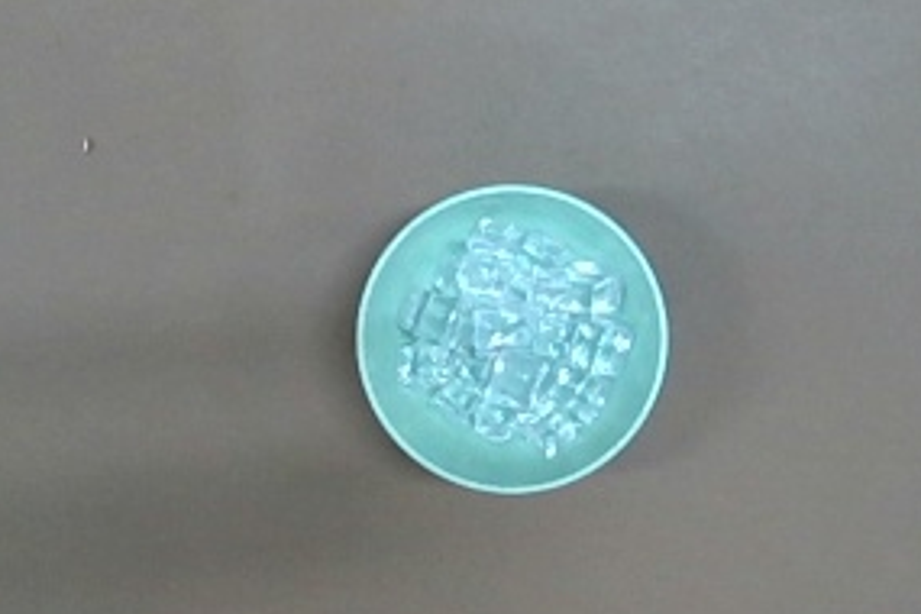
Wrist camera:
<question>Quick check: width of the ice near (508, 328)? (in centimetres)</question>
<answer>9.6</answer>
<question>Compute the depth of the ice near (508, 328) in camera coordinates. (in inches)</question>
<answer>22.4</answer>
